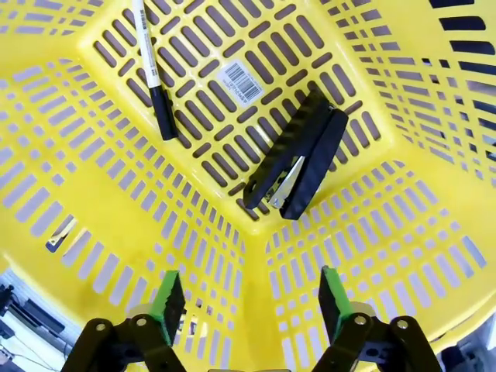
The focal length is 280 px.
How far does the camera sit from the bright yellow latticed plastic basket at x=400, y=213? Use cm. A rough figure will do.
21

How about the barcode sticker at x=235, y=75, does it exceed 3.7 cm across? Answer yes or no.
No.

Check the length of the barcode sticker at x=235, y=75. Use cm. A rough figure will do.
4

